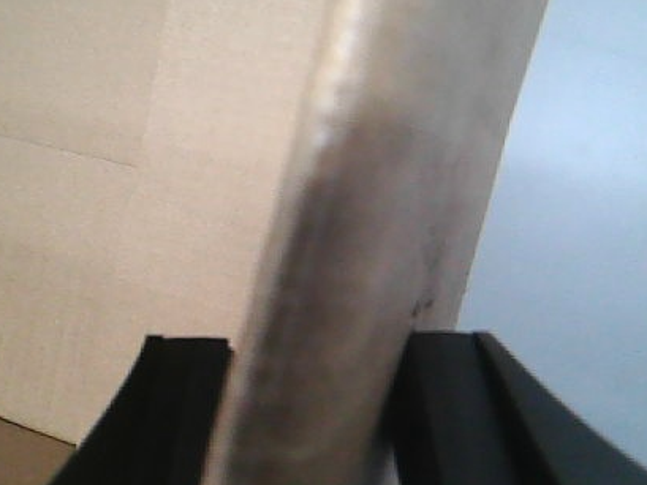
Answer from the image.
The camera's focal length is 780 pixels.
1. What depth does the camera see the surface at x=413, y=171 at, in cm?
10.0 centimetres
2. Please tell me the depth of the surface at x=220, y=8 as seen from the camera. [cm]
31.9 centimetres
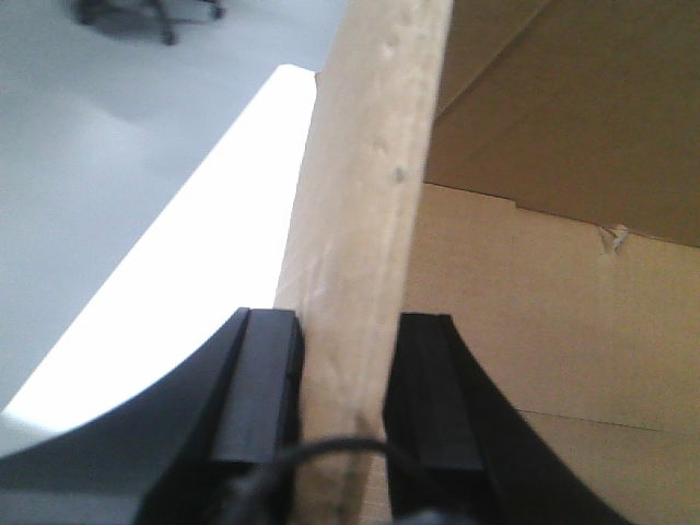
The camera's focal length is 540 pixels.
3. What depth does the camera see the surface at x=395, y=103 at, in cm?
9.2 centimetres
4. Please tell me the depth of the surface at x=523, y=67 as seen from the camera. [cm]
25.7 centimetres
